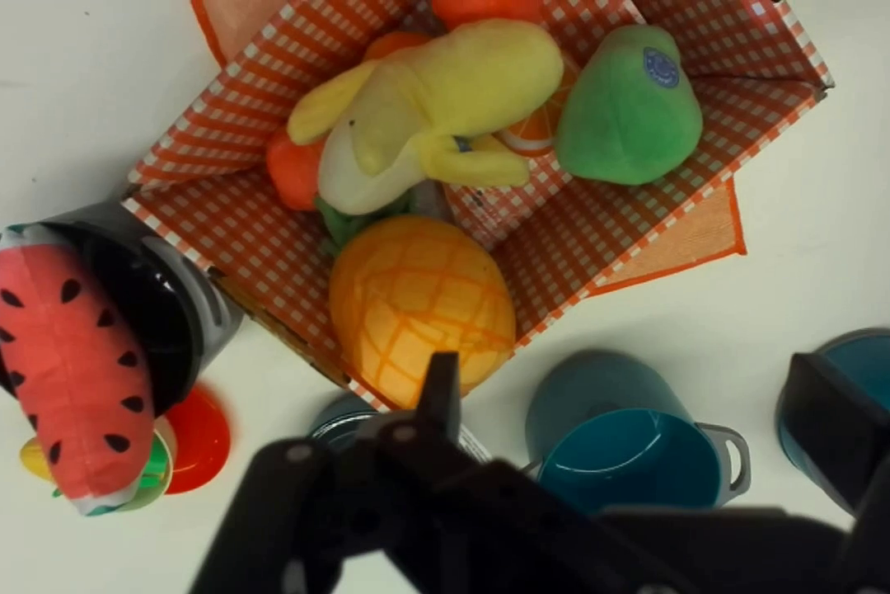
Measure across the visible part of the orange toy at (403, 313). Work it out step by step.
True size ≈ 8.1 cm
Opposite edges: (337, 334), (504, 283)
Size in the image = sqrt((504 - 337)^2 + (334 - 283)^2) = 175 px
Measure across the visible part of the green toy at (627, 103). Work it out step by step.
True size ≈ 6.1 cm
Opposite edges: (571, 92), (702, 118)
Size in the image = sqrt((702 - 571)^2 + (118 - 92)^2) = 134 px
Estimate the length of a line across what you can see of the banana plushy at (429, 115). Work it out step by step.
True size ≈ 12.1 cm
Opposite edges: (294, 141), (552, 93)
Size in the image = sqrt((552 - 294)^2 + (141 - 93)^2) = 262 px
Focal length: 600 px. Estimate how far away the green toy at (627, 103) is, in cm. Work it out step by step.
Depth = focal length * true size / size in the image = 600 * 6.1 / 134 = 27.3 cm
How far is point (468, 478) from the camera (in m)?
0.096
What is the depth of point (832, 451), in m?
0.136
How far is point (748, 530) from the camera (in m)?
0.093
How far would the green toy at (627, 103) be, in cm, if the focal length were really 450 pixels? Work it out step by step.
Depth = focal length * true size / size in the image = 450 * 6.1 / 134 = 20.5 cm
